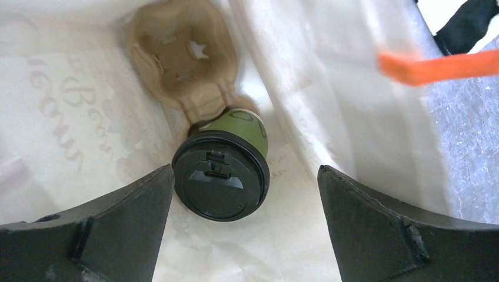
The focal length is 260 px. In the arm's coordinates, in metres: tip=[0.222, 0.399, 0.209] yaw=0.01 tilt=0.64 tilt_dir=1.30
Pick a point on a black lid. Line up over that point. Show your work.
Black lid: pixel (220, 167)
Going straight down, the gripper lands at: (231, 143)
Error right in the image ≈ -0.008 m
Error up in the image ≈ -0.020 m
Image right, in the arm's axes = (cos(yaw), sin(yaw)) = (cos(0.01), sin(0.01)) = (1.000, 0.010)
Image up, in the arm's axes = (-sin(yaw), cos(yaw)) = (-0.010, 1.000)
Move = error right × image right + error up × image up = -0.008 × (1.000, 0.010) + (-0.020) × (-0.010, 1.000) = (-0.008, -0.020) m
New position = tip + move = (0.222, 0.399) + (-0.008, -0.020) = (0.214, 0.379) m
Length of the move = √((-0.008)² + (-0.020)²) = 0.022 m
Lined up before moving (within 0.02 m)? 0.022 ≥ 0.02, so no
